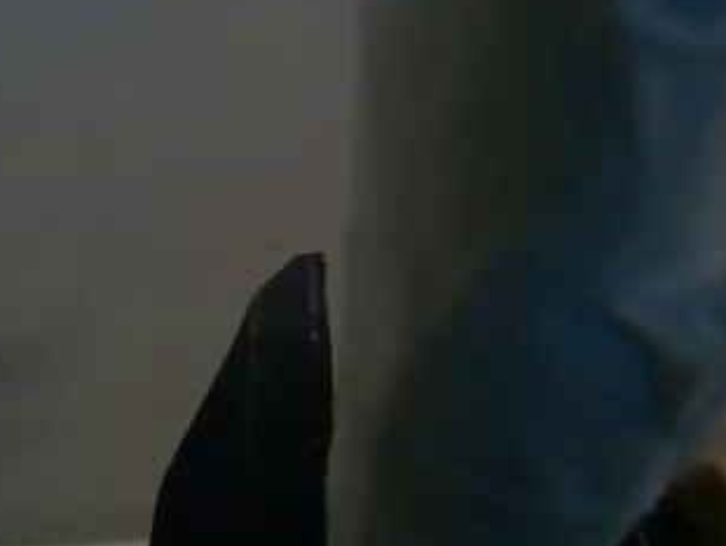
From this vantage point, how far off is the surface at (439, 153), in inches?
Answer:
2.7 in
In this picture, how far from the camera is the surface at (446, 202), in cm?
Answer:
6.2 cm
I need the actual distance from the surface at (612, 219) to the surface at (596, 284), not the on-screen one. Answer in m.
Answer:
0.004 m
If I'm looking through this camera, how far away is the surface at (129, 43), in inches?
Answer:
11.2 in
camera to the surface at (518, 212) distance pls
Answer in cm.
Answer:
6.2 cm
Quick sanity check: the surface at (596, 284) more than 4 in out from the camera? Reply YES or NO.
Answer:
NO
